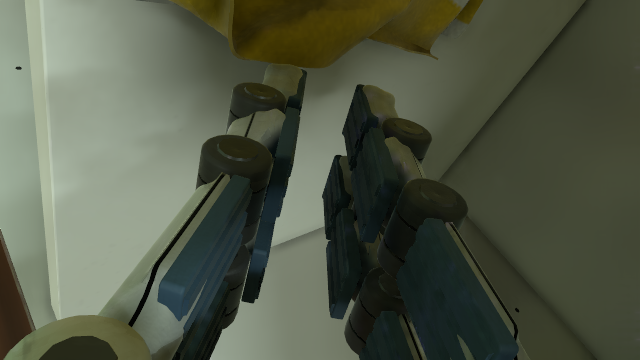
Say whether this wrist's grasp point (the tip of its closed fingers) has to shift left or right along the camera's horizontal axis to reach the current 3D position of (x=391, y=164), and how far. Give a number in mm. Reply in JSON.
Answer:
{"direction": "right", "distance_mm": 19}

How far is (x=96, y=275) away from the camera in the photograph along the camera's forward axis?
244 mm

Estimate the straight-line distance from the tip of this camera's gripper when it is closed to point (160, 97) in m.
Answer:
0.071

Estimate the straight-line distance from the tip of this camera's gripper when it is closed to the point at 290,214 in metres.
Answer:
0.186

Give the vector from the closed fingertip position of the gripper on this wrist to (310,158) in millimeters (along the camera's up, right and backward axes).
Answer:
(8, -4, -135)

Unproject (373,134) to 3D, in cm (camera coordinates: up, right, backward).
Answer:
(1.2, 1.4, -12.2)

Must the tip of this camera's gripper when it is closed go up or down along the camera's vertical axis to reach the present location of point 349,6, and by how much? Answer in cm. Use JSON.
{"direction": "up", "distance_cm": 5.9}

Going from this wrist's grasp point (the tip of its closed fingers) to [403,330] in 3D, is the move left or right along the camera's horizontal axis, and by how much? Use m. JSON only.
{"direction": "right", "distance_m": 0.021}

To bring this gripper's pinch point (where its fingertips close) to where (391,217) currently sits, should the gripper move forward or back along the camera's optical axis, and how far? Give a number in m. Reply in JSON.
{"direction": "back", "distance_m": 0.043}

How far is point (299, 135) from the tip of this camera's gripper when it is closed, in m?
0.109

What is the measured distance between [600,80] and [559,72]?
0.032 meters

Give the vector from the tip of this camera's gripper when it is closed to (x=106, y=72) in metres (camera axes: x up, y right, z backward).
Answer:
(0.031, -0.070, -0.005)

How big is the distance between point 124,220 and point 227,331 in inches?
4.67

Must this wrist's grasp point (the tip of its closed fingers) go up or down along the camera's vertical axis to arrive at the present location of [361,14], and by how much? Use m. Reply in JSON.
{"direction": "up", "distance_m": 0.056}

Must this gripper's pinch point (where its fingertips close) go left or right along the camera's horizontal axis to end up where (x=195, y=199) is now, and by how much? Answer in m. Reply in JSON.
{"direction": "left", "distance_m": 0.022}

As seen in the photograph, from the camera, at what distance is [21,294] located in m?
0.273

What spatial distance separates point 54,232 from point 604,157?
38.3cm

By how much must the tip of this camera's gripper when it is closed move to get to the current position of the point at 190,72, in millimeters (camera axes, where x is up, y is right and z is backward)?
(36, -48, -26)

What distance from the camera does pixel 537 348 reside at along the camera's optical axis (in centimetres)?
39.0

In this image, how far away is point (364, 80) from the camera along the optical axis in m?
0.252
